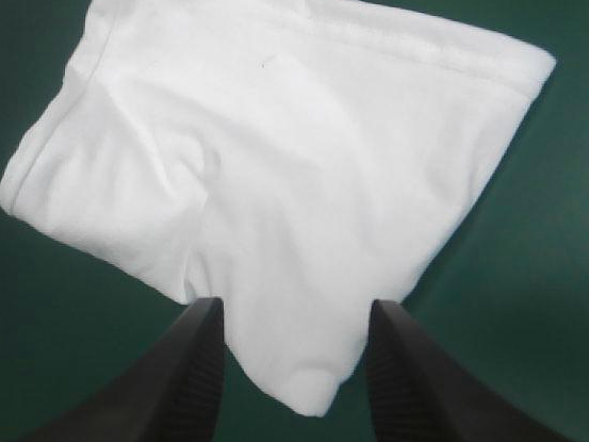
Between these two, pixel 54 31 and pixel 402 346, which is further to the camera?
pixel 54 31

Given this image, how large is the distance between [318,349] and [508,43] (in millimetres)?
158

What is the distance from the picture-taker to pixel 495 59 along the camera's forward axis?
0.224 meters

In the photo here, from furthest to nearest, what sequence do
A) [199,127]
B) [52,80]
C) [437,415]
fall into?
[52,80] → [199,127] → [437,415]

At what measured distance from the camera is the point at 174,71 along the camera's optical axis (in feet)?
0.946

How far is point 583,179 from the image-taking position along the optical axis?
20.5cm

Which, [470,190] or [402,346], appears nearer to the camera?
[402,346]

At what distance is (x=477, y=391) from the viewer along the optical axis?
0.274 ft

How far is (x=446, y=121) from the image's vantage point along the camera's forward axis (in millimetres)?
230

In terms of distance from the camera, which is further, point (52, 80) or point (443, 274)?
point (52, 80)

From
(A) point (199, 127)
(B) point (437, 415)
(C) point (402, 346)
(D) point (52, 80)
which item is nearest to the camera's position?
(B) point (437, 415)

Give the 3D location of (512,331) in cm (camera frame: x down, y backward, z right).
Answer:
(4.3, -21.0, 8.5)

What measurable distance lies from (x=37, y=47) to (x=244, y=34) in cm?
17.4

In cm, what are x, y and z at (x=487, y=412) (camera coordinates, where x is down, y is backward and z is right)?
(2.7, -7.7, 2.7)

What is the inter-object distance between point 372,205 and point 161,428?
179 millimetres

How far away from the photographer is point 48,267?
33.1 cm

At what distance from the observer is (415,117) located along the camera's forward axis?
23.6cm

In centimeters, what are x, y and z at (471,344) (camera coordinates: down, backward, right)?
(5.0, -21.7, 7.1)

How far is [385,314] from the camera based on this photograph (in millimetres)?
110

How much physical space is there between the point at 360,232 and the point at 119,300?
0.486 ft

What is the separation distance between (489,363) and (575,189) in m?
0.076

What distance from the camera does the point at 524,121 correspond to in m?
0.217

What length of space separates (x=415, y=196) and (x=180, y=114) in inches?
5.23
